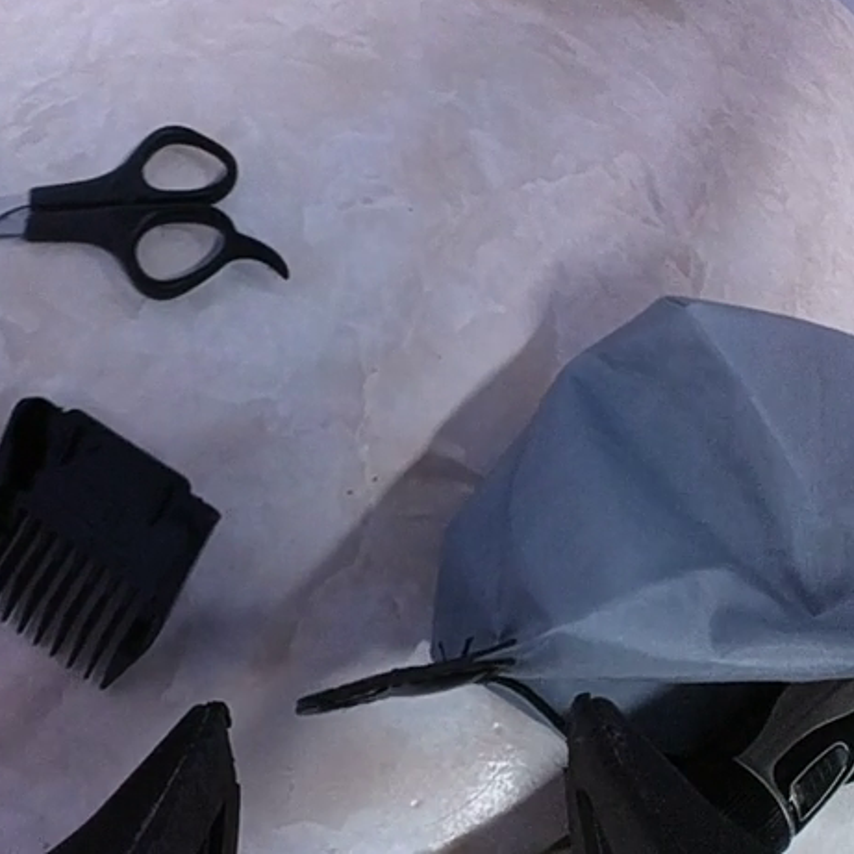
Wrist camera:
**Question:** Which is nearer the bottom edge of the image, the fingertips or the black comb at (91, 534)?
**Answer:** the fingertips

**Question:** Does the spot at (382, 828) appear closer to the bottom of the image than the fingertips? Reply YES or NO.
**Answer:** YES

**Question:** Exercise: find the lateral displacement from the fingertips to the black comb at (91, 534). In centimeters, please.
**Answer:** left by 6.6 cm

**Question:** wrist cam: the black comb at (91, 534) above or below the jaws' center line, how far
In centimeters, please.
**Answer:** up by 0.5 cm

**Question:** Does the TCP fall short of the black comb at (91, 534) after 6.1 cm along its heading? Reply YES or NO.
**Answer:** NO

